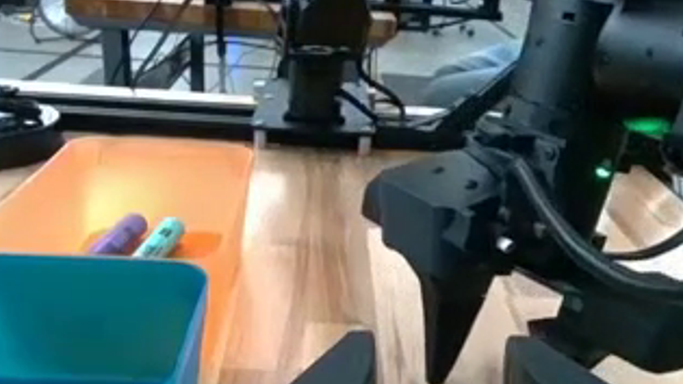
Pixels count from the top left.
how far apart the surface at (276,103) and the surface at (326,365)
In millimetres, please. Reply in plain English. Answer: Straight-line distance, the surface at (276,103) to the surface at (326,365): 746 millimetres.
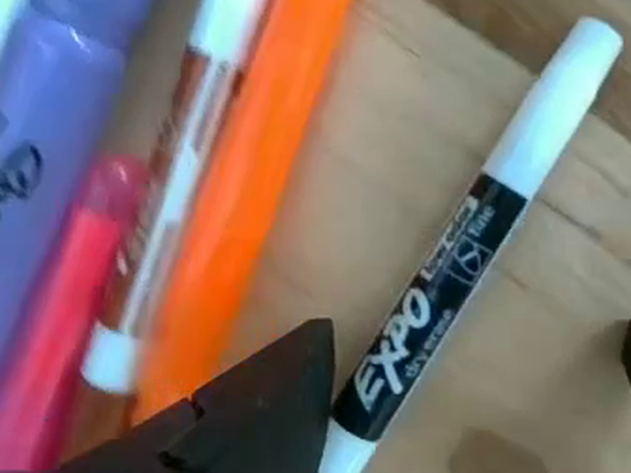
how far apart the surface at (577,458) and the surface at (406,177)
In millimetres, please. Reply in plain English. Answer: Straight-line distance, the surface at (577,458) to the surface at (406,177): 62 millimetres.
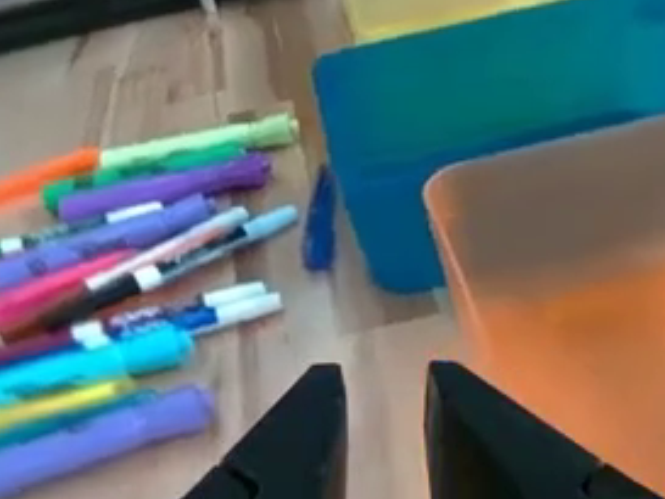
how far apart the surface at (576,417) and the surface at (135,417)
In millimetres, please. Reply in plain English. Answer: Straight-line distance, the surface at (576,417) to the surface at (135,417): 167 millimetres.
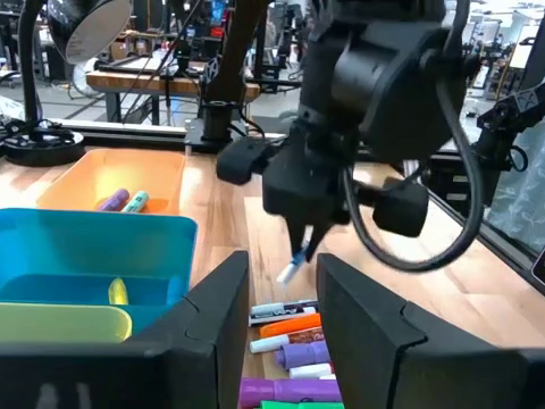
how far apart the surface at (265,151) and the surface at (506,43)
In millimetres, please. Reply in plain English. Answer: Straight-line distance, the surface at (265,151) to the surface at (506,43): 4476 millimetres.
